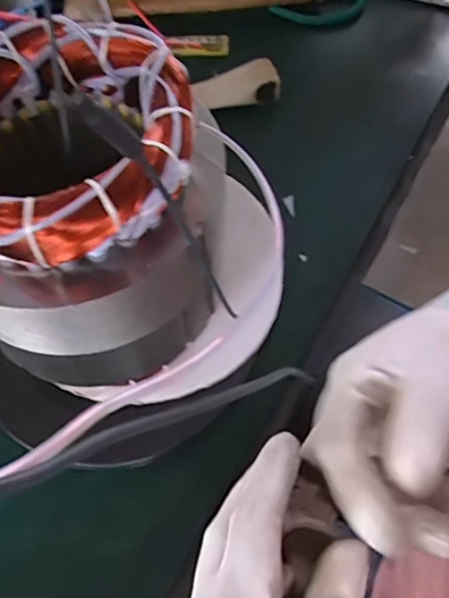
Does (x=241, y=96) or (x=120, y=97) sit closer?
(x=120, y=97)

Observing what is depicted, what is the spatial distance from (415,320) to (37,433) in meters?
0.229

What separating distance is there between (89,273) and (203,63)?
1.166ft

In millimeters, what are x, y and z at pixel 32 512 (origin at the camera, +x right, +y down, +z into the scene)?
(-113, 124, 344)

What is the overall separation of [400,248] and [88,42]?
1.209 meters

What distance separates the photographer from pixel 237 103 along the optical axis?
18.85 inches

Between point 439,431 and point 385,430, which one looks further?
point 385,430

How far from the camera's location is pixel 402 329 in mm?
286

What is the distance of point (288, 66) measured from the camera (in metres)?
0.578

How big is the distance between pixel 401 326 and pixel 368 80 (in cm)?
37.0

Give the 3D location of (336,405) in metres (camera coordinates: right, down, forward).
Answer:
(0.051, 0.047, 0.268)

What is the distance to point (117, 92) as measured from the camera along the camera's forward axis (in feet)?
0.909

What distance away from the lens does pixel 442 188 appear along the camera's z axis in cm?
132.6

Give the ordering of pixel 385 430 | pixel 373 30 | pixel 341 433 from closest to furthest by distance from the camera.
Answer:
pixel 341 433 < pixel 385 430 < pixel 373 30

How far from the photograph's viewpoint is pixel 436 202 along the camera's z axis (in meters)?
1.328

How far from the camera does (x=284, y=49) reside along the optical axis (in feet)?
1.827

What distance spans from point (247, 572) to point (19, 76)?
246 mm

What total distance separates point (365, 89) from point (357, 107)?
3.4 cm

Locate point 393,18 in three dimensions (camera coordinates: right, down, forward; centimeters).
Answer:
(17.7, -29.2, 55.2)

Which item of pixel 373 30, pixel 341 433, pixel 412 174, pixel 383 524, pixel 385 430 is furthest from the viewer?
pixel 373 30

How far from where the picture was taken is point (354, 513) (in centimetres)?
23.5

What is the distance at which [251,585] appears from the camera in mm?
232

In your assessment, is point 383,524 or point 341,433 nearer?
point 383,524
